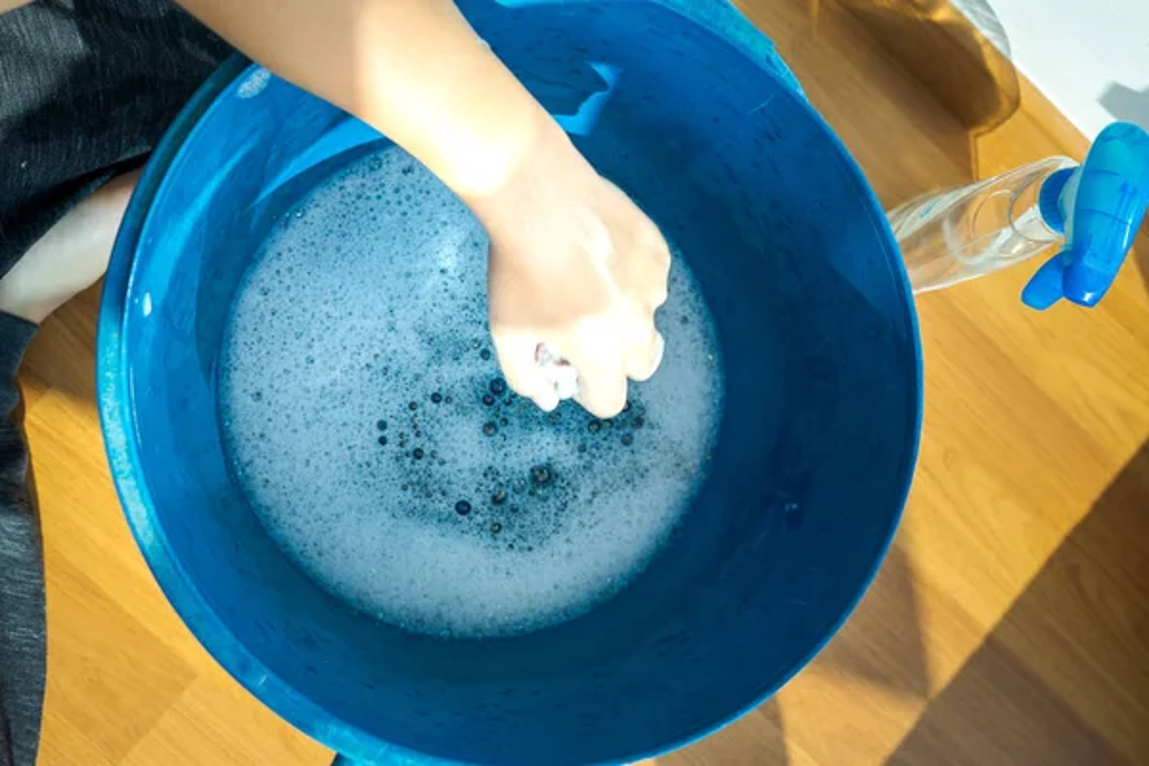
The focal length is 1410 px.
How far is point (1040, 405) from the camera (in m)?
0.832
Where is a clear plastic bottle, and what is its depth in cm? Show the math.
Position in the image: (975, 226)
Endpoints: (902, 257), (1075, 165)
Size in pixels = √((1075 - 902)² + (257 - 165)²) = 196 px
Physical size ≈ 10.5 cm
Distance from the camera = focal length · physical size / size in pixels = 1410 · 10.5 / 196 = 75.5 cm
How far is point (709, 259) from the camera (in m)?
0.788
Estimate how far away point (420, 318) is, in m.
0.787
